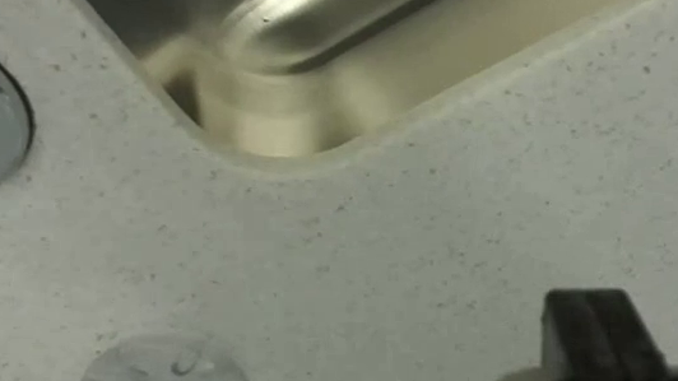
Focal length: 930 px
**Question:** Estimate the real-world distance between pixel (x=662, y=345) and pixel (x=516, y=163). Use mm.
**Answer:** 124 millimeters.

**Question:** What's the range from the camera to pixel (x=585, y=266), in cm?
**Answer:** 38 centimeters.

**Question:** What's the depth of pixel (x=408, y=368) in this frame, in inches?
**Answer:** 16 inches.

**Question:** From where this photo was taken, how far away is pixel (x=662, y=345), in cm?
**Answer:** 41 centimeters.

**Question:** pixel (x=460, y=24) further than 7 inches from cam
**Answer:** Yes.

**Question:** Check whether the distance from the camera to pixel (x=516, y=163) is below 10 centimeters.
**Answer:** No.

